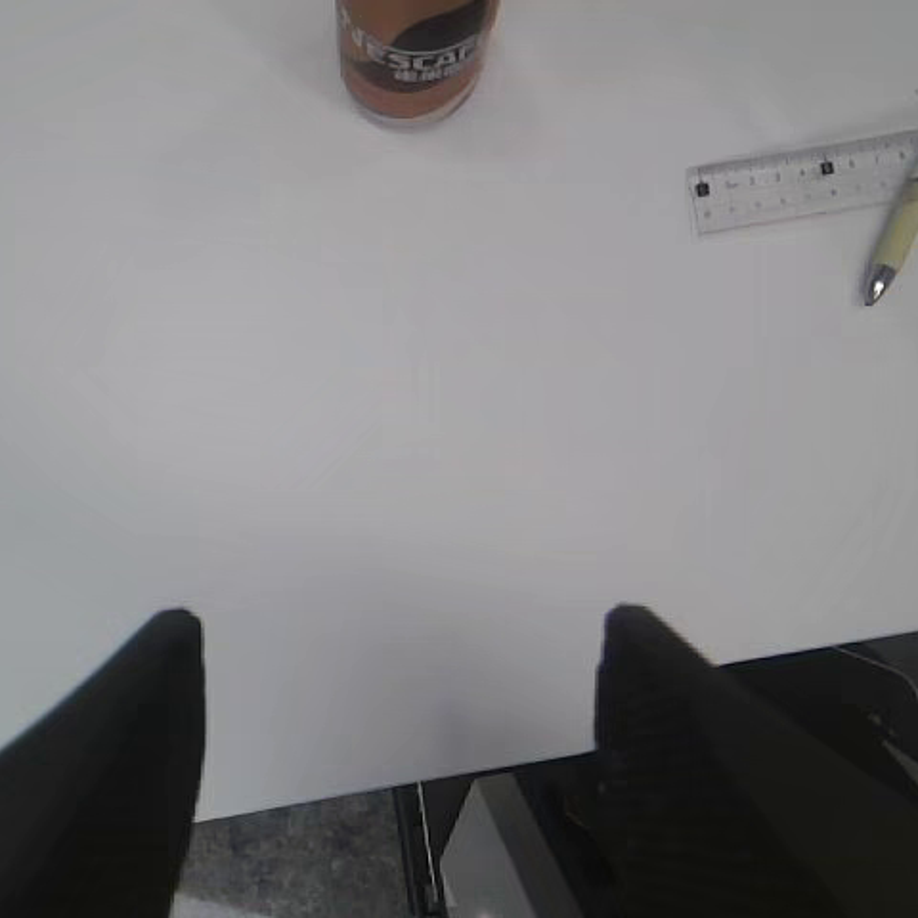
In the left-right direction, how far is the ruler from the fingers?
[A] left by 19 centimeters
[B] right by 19 centimeters
=> B
tcp to the ruler along the approach axis, how far
[A] 61 centimeters
[B] 30 centimeters
[C] 15 centimeters
=> B
Find how much the ruler is above or below the end effector axis, per the wrist camera.
[A] up by 3 centimeters
[B] down by 3 centimeters
=> A
